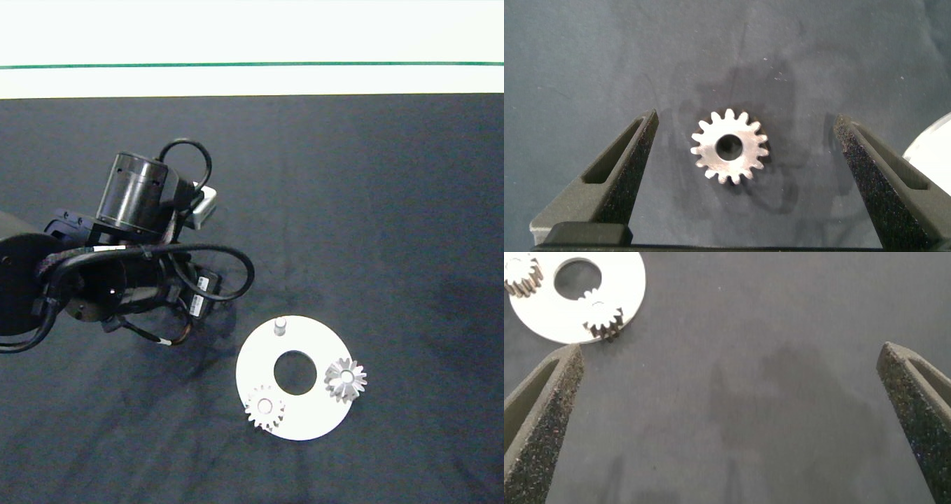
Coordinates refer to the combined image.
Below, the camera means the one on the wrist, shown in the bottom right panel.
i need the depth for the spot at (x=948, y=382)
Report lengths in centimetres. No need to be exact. 11 cm.
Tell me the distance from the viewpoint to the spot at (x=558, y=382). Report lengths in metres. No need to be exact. 0.10 m.
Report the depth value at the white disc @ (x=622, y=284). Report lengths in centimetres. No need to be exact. 38 cm.
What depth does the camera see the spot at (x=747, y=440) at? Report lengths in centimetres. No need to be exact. 37 cm.
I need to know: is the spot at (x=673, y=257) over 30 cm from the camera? Yes.
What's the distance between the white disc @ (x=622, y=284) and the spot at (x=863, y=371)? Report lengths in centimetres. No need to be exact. 26 cm.
